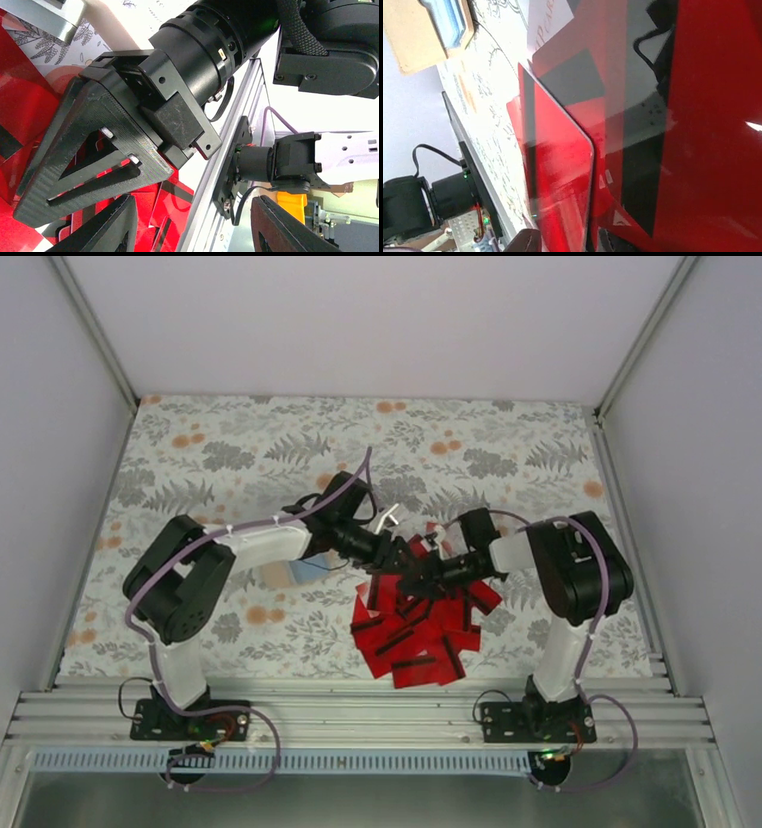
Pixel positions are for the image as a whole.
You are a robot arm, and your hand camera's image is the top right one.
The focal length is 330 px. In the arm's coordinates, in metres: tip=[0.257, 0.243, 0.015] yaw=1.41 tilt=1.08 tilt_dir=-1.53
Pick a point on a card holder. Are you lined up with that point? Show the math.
Card holder: at (408, 8)
Going straight down, the gripper lands at: (596, 234)
Error right in the image ≈ -0.247 m
Error up in the image ≈ 0.014 m
Image right, in the arm's axes = (cos(yaw), sin(yaw)) = (cos(1.41), sin(1.41)) = (0.160, 0.987)
Image up, in the arm's axes = (-sin(yaw), cos(yaw)) = (-0.987, 0.160)
Move = error right · image right + error up · image up = -0.247 · (0.160, 0.987) + 0.014 · (-0.987, 0.160) = (-0.053, -0.242) m
Goal = tip + move = (0.257, 0.243) + (-0.053, -0.242) = (0.204, 0.001) m
Length of the move = √((-0.053)² + (-0.242)²) = 0.248 m
Lined up (within 0.02 m)? 0.248 ≥ 0.02, so no
